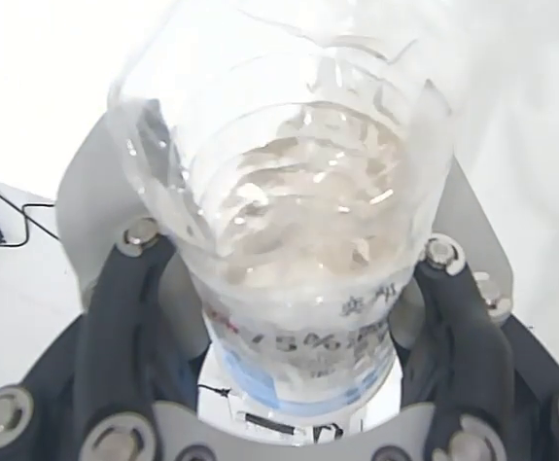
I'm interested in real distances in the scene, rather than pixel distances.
1. Next, the distance between the point at x=464, y=281 and the point at x=212, y=187. Round it.
2 inches
2. Next, the distance between the point at x=346, y=346 and the point at x=279, y=164. Round it.
2 inches
3. Next, the distance between the point at x=279, y=364 and the point at x=234, y=142. Round it.
2 inches
4. Report the depth value at the point at x=279, y=164. Round it.
3 inches
5. Tell me: the point at x=279, y=364 or the point at x=234, y=142, which is nearer the camera?
the point at x=234, y=142
6. does the point at x=504, y=120 sit further than 3 inches away from the lens
Answer yes or no.
yes
7. Camera-to-point at x=464, y=281 range? Round it.
4 inches
8. What distance is the point at x=212, y=187 from the camera at? Round it.
3 inches
